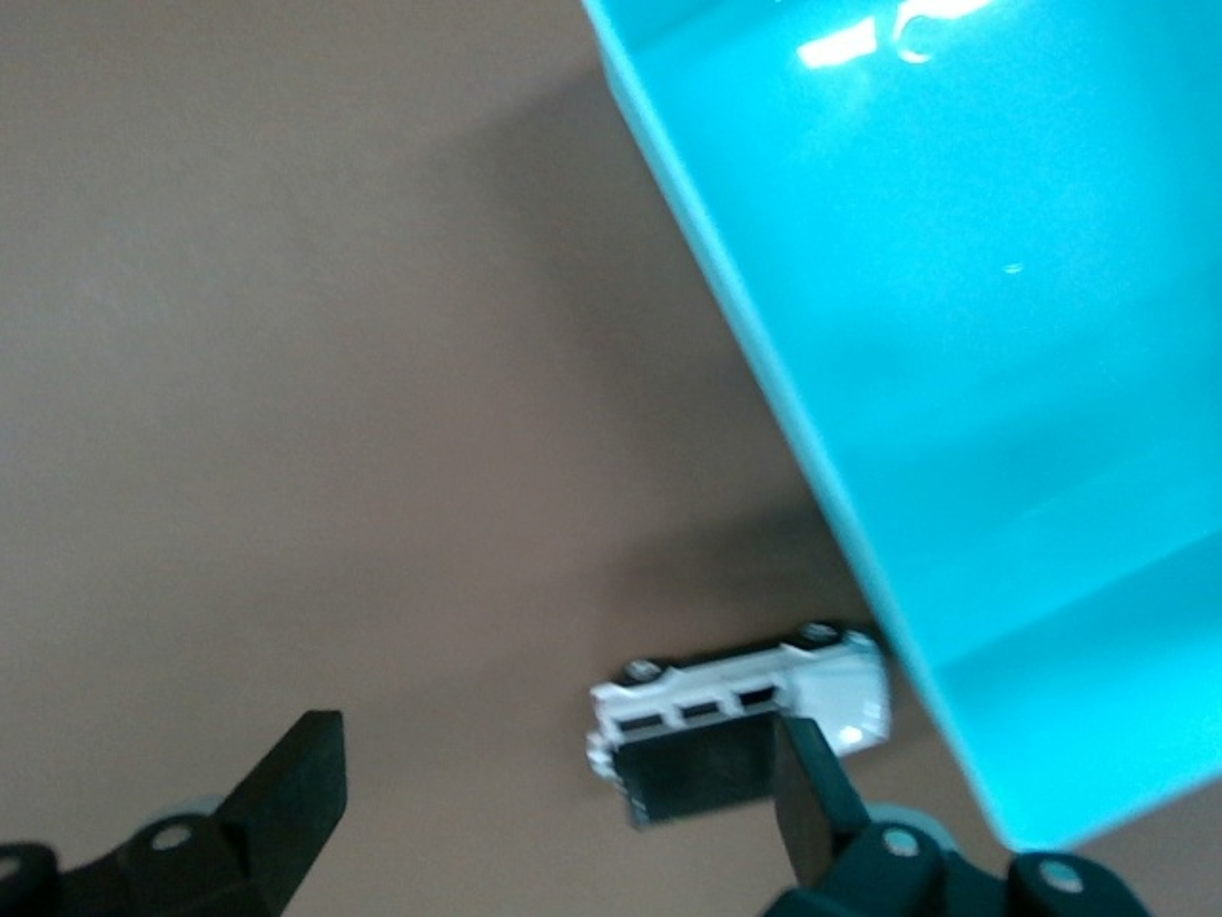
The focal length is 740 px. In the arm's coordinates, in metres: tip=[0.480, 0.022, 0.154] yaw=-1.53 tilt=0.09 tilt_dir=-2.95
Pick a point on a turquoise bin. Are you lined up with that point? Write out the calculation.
Turquoise bin: pixel (948, 205)
Going straight down, the gripper lands at: (581, 524)
Offset right in the picture ≈ 0.150 m
Offset up in the picture ≈ 0.131 m
Picture right, in the arm's axes = (cos(yaw), sin(yaw)) = (cos(-1.53), sin(-1.53)) = (0.041, -0.999)
Picture up, in the arm's axes = (-sin(yaw), cos(yaw)) = (0.999, 0.041)
Move = offset right × picture right + offset up × picture up = 0.150 × (0.041, -0.999) + 0.131 × (0.999, 0.041) = (0.137, -0.144) m
New position = tip + move = (0.480, 0.022) + (0.137, -0.144) = (0.617, -0.122) m
Distance to move = √(0.137² + (-0.144)²) = 0.199 m
Lined up (within 0.02 m)? 0.199 ≥ 0.02, so no
